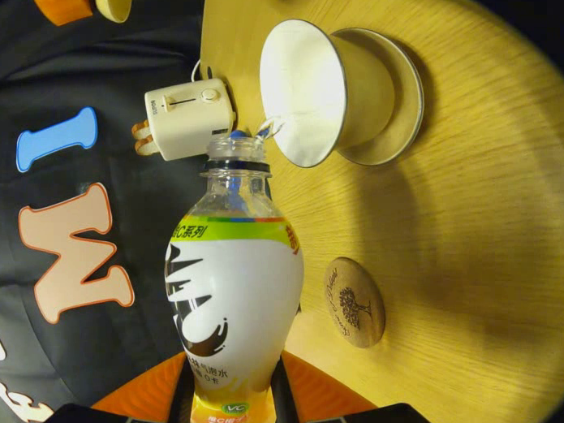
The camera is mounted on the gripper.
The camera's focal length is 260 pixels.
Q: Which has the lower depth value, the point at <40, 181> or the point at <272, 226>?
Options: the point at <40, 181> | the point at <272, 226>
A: the point at <272, 226>
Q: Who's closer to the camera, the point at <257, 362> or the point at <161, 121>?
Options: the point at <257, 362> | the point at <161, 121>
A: the point at <257, 362>
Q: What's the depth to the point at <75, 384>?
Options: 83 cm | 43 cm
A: 43 cm
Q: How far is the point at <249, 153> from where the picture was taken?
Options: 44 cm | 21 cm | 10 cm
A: 10 cm
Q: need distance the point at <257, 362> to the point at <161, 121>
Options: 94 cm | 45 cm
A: 45 cm
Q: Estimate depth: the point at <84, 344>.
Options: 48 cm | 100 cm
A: 48 cm
